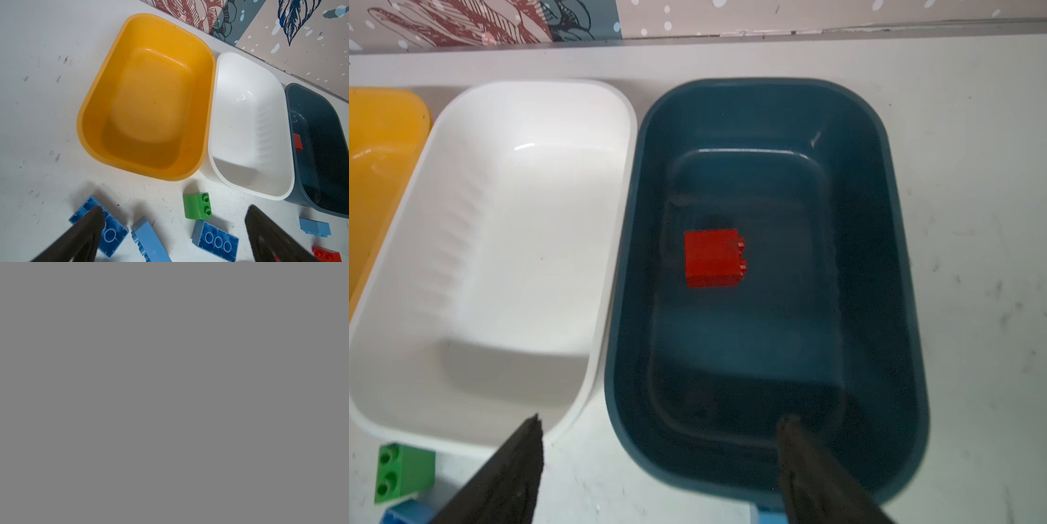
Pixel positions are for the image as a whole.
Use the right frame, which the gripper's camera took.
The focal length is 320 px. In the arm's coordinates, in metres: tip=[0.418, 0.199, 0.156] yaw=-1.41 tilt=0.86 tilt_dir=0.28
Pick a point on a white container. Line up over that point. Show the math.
White container: pixel (514, 246)
Where the gripper would land: (687, 407)
Error right in the image: about -0.144 m
Error up in the image: about 0.119 m
Image right, in the arm's axes = (cos(yaw), sin(yaw)) = (cos(-1.41), sin(-1.41)) = (0.160, -0.987)
Image up, in the arm's axes = (-sin(yaw), cos(yaw)) = (0.987, 0.160)
Move = error right * image right + error up * image up = -0.144 * (0.160, -0.987) + 0.119 * (0.987, 0.160) = (0.094, 0.161) m
New position = tip + move = (0.418, 0.199) + (0.094, 0.161) = (0.512, 0.360) m
Length of the move = sqrt(0.094^2 + 0.161^2) = 0.186 m
Already lined up (within 0.02 m)? 0.186 >= 0.02, so no
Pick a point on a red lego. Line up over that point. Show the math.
Red lego: pixel (714, 259)
Where the gripper would land: (687, 407)
Error right in the image: about 0.025 m
Error up in the image: about 0.089 m
Image right, in the arm's axes = (cos(yaw), sin(yaw)) = (cos(-1.41), sin(-1.41)) = (0.160, -0.987)
Image up, in the arm's axes = (-sin(yaw), cos(yaw)) = (0.987, 0.160)
Move = error right * image right + error up * image up = 0.025 * (0.160, -0.987) + 0.089 * (0.987, 0.160) = (0.092, -0.010) m
New position = tip + move = (0.418, 0.199) + (0.092, -0.010) = (0.510, 0.189) m
Length of the move = sqrt(0.092^2 + (-0.010)^2) = 0.093 m
Already lined up (within 0.02 m)? 0.093 >= 0.02, so no
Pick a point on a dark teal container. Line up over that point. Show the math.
Dark teal container: pixel (897, 218)
Where the gripper would land: (687, 407)
Error right in the image: about 0.131 m
Error up in the image: about 0.096 m
Image right, in the arm's axes = (cos(yaw), sin(yaw)) = (cos(-1.41), sin(-1.41)) = (0.160, -0.987)
Image up, in the arm's axes = (-sin(yaw), cos(yaw)) = (0.987, 0.160)
Move = error right * image right + error up * image up = 0.131 * (0.160, -0.987) + 0.096 * (0.987, 0.160) = (0.116, -0.114) m
New position = tip + move = (0.418, 0.199) + (0.116, -0.114) = (0.534, 0.085) m
Length of the move = sqrt(0.116^2 + (-0.114)^2) = 0.163 m
Already lined up (within 0.02 m)? 0.163 >= 0.02, so no
